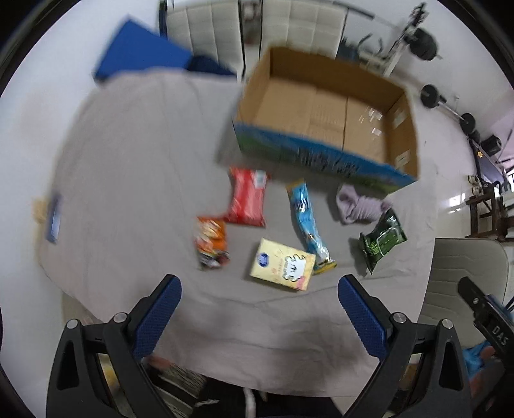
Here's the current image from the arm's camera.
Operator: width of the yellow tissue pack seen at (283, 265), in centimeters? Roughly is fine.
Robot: 6 centimeters.
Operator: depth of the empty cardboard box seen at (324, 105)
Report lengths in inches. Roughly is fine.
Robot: 13 inches.
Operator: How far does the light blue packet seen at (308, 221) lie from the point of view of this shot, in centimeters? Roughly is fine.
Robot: 30 centimeters.
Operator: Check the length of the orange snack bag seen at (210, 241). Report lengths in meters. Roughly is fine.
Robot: 0.08 meters.
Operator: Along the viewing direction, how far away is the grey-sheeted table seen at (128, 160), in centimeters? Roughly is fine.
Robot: 33 centimeters.
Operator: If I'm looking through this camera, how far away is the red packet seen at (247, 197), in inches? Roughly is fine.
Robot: 12 inches.
